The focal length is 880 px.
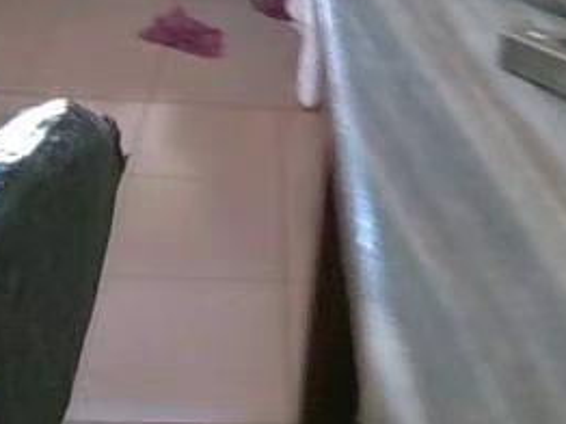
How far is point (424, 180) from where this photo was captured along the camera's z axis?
29.7 cm

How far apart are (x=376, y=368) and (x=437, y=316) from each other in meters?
0.027

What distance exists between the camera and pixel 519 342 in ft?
0.763

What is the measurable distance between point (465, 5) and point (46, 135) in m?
0.386

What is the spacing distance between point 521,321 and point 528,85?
15.6 centimetres

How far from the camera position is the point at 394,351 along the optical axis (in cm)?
22.8

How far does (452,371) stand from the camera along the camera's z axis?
223mm

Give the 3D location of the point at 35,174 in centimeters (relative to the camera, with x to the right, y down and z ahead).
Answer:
(-2.2, -0.4, 8.1)

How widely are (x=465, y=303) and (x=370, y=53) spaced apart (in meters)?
0.168

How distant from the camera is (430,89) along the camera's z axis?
35.5 centimetres

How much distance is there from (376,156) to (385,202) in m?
0.028

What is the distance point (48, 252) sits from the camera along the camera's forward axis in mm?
83

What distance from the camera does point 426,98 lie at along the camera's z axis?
1.146 ft

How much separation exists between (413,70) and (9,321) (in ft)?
1.028

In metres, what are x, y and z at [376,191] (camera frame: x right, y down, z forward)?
(0.031, -0.007, 0.289)

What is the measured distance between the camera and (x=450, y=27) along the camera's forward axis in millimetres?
414

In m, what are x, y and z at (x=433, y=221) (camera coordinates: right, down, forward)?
(0.047, 0.003, 0.276)

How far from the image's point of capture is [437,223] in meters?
0.275
